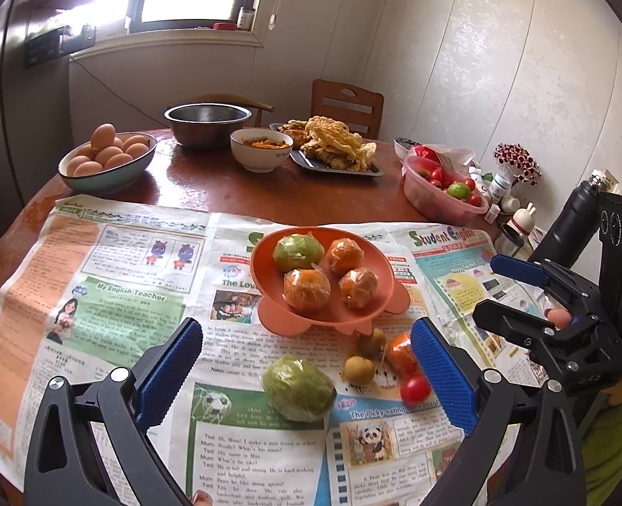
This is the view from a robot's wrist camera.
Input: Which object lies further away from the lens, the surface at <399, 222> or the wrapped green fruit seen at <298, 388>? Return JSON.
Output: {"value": "surface at <399, 222>"}
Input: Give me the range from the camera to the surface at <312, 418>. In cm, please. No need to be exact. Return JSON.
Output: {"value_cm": 15}
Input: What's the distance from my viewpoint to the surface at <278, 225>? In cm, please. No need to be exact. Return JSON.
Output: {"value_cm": 33}
